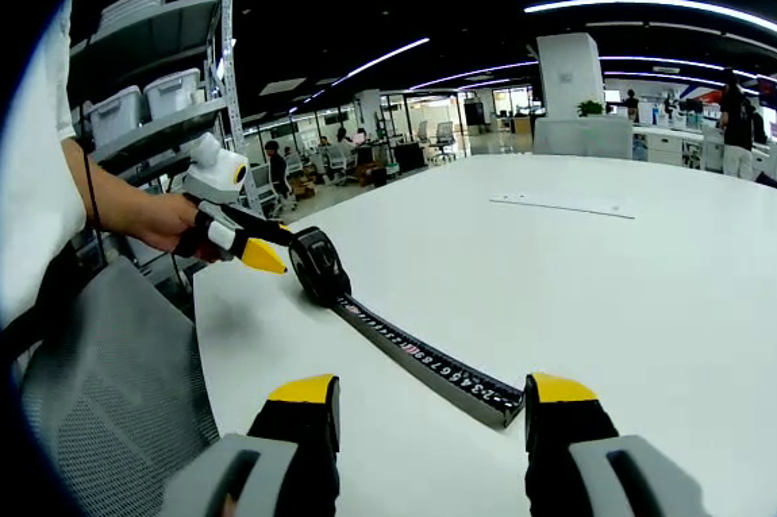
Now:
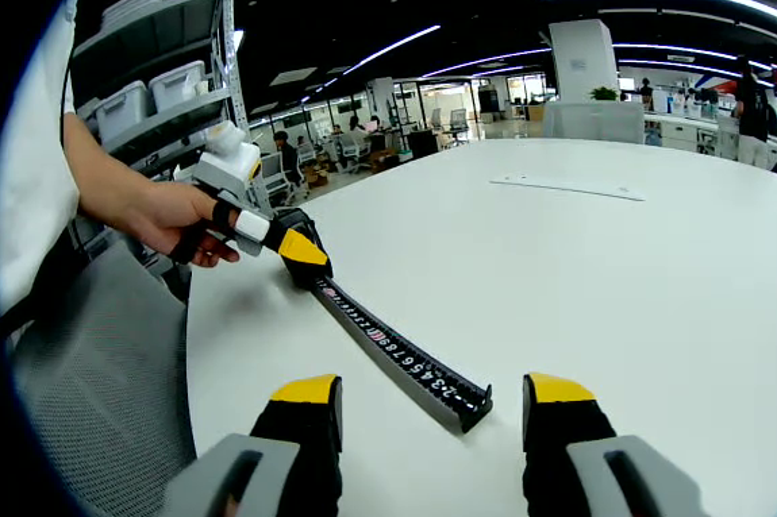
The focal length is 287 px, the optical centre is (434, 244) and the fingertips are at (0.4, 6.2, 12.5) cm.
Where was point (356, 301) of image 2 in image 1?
[382, 318]
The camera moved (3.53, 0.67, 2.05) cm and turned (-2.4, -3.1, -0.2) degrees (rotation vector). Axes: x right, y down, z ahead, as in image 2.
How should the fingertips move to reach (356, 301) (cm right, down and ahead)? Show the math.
Match in image 1: (382, 318)
Lens distortion: small
Without the rotation = (382, 318) rotated by (2.4, 3.1, 0.2) degrees = (398, 305)
Shift in x = 398 - 356 = 42 px
Pixels from centre = 398 - 434 = -36 px
Depth = (focal length * move right - pixels from centre * move ahead) / shift = (287 * 3.53 - (-36) * 2.05) / 42 = (1013.11 - (-73.8)) / 42 = 1086.91 / 42 = 25.9 cm
Right of the camera: about -7.4 cm
Down from the camera: about 5.4 cm
Offset = (right, down, depth) - fingertips = (-7.4, 5.4, 25.9) - (0.4, 6.2, 12.5) = (-7.8, -0.8, 13.4) cm
Would closing now pinch that exact spot? no
